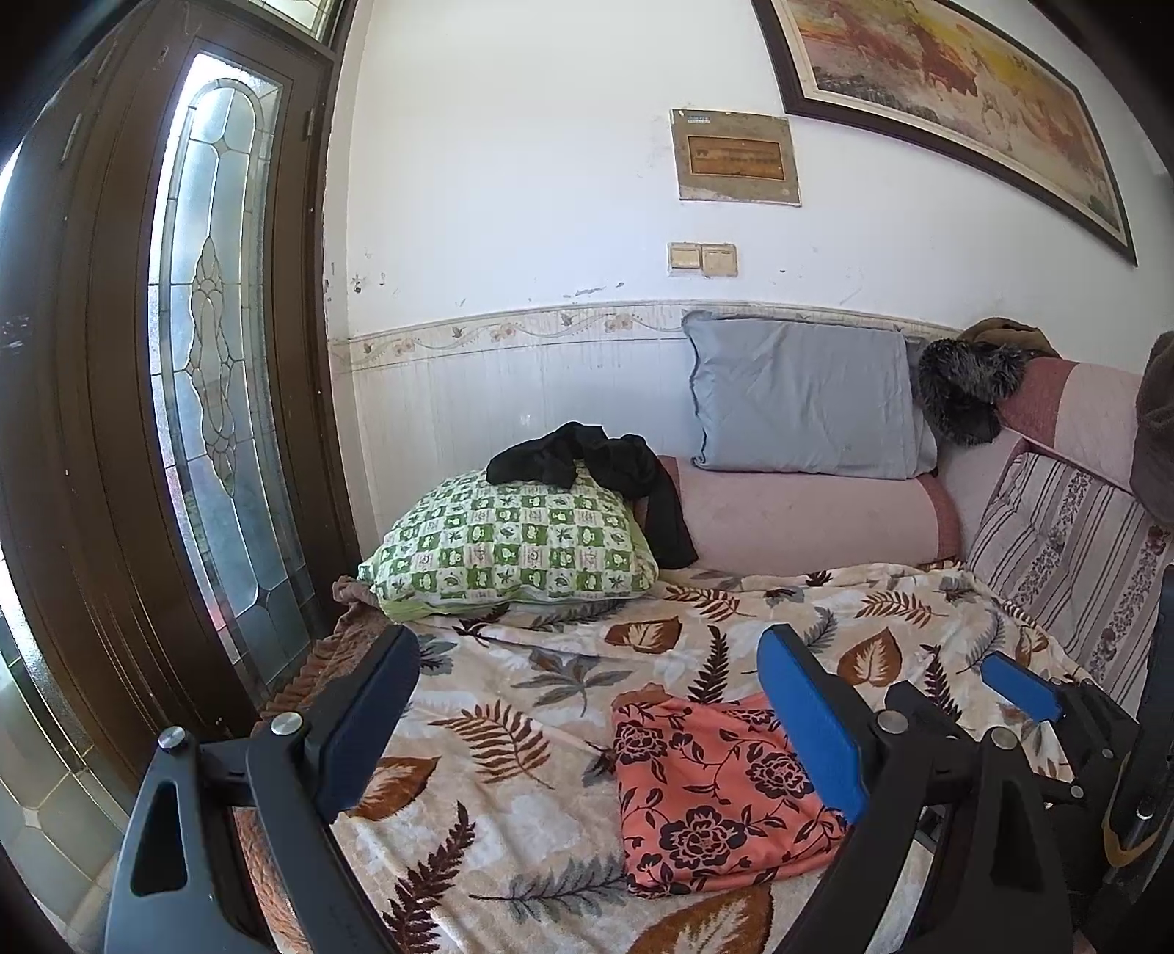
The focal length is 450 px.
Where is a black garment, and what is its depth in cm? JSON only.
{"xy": [621, 465], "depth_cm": 90.3}
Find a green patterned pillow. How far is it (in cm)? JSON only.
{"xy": [475, 544], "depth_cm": 74.6}
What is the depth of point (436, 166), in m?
0.952
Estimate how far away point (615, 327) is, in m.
1.049
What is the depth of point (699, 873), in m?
0.285
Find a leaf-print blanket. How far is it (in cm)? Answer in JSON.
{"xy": [483, 836], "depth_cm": 36.8}
